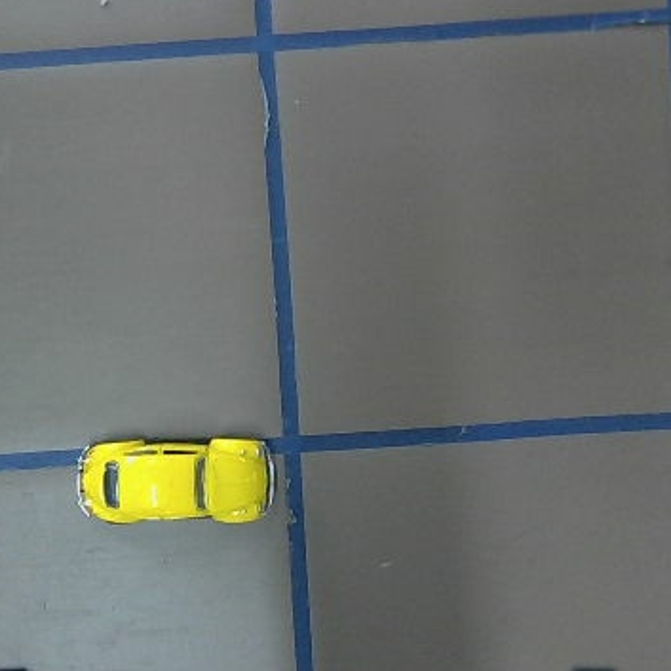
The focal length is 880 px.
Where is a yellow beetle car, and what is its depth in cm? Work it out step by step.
Position in the image: (132, 479)
Edges: (78, 481), (272, 481)
Size in pixels = 272 − 78 = 194 px
Real size ≈ 11.0 cm
Distance from the camera = focal length × real size / size in pixels = 880 × 11.0 / 194 = 49.9 cm
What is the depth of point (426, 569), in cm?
51.8
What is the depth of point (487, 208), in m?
0.52
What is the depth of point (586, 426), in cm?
51.7
